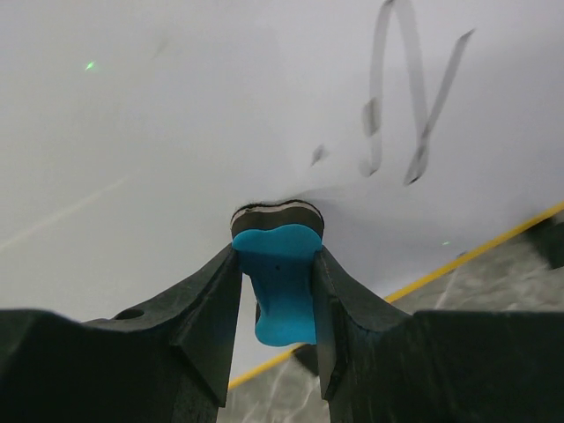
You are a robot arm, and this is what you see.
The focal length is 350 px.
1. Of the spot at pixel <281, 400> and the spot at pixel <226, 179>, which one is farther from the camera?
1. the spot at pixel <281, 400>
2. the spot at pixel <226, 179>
1
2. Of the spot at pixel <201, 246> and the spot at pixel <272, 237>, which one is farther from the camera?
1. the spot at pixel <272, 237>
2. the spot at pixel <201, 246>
2
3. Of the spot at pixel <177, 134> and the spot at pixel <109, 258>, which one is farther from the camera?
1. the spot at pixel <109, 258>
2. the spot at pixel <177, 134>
1
